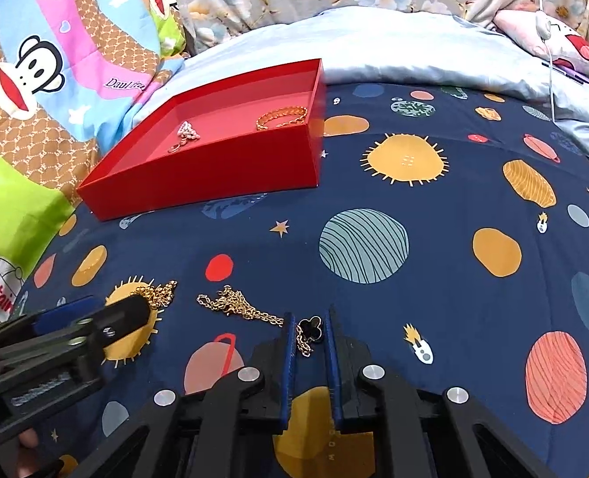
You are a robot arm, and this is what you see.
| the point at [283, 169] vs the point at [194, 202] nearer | the point at [283, 169] |
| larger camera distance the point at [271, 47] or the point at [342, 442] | the point at [271, 47] |
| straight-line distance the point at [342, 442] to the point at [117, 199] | 10.0 in |
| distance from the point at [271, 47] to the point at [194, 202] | 21.1 in |
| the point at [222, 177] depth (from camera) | 7.5 in |
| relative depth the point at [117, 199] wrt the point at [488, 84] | -2.4 in |
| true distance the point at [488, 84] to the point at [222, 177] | 15.3 in |
